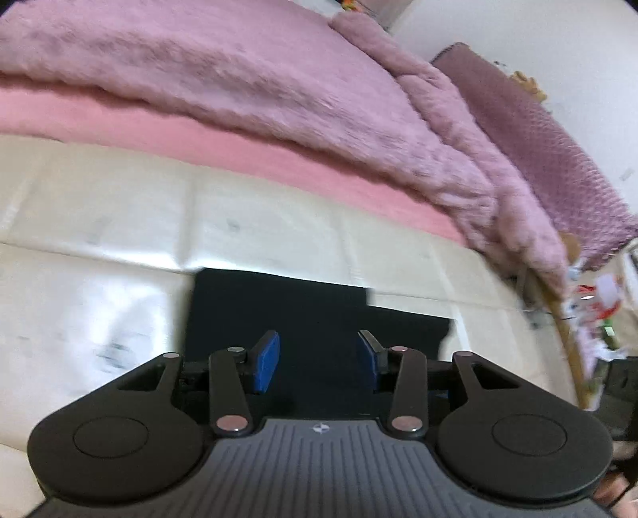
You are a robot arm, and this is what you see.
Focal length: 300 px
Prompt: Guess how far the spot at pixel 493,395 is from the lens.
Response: 6.4 cm

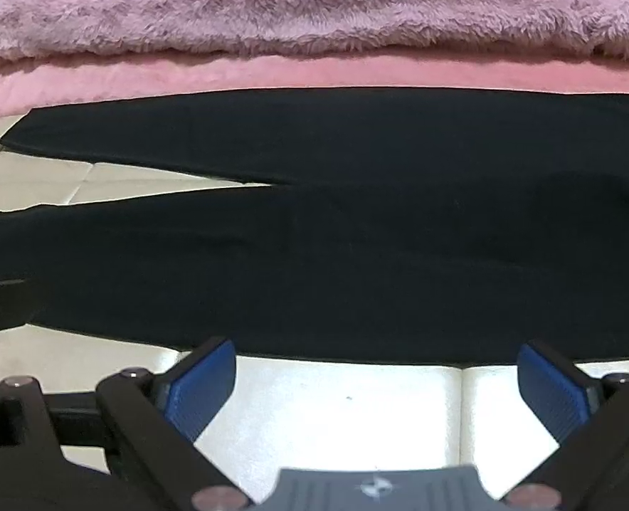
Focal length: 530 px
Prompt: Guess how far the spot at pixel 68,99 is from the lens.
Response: 69.1 cm

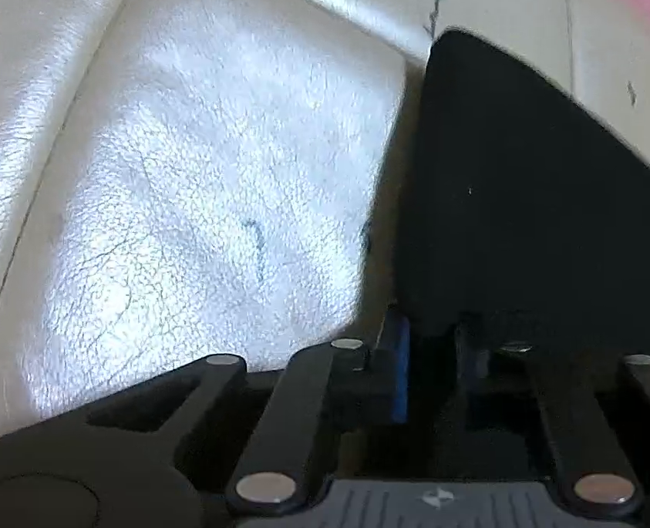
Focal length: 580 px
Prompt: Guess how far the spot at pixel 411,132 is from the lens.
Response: 19.3 cm

